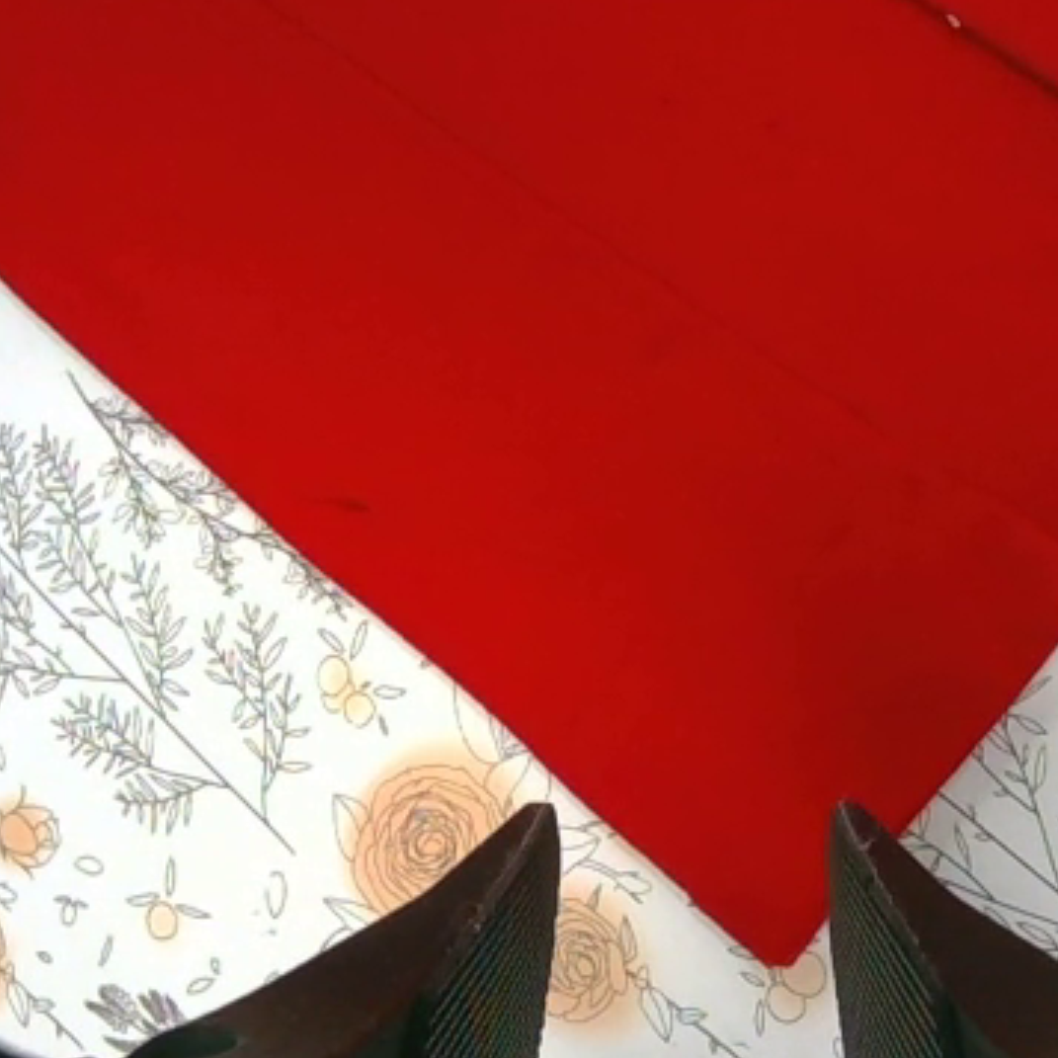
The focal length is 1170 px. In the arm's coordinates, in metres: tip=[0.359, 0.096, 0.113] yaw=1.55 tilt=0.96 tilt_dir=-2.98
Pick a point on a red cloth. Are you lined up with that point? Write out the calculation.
Red cloth: pixel (709, 342)
Where the gripper would land if lowered straight down: (810, 801)
Gap right in the image ≈ -0.021 m
Gap up in the image ≈ 0.099 m
Image right, in the arm's axes = (cos(yaw), sin(yaw)) = (cos(1.55), sin(1.55)) = (0.021, 1.000)
Image up, in the arm's axes = (-sin(yaw), cos(yaw)) = (-1.000, 0.021)
Move = gap right · image right + gap up · image up = -0.021 · (0.021, 1.000) + 0.099 · (-1.000, 0.021) = (-0.099, -0.019) m
New position = tip + move = (0.359, 0.096) + (-0.099, -0.019) = (0.260, 0.077) m
Distance to move = √((-0.099)² + (-0.019)²) = 0.101 m
Lined up (within 0.02 m)? 0.101 ≥ 0.02, so no
